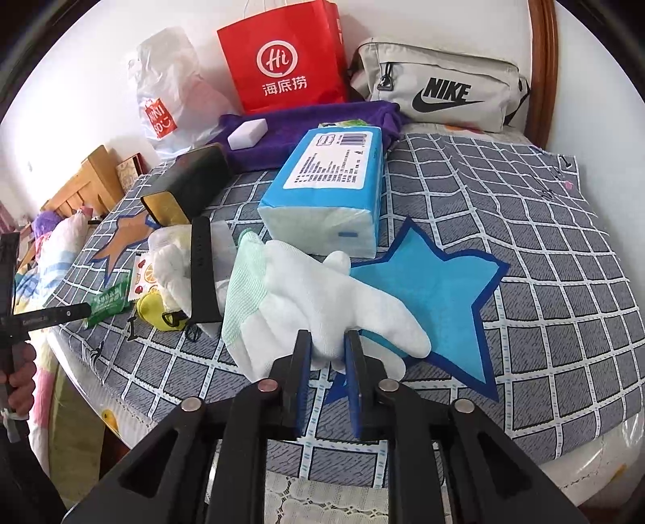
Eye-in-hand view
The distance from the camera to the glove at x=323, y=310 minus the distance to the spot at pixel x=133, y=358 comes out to -4.2 centimetres.
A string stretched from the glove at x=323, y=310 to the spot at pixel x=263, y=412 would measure 7.2 centimetres.
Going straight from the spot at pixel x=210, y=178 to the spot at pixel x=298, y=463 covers 33.3 centimetres.
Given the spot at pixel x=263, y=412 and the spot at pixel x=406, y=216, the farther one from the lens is the spot at pixel x=406, y=216.
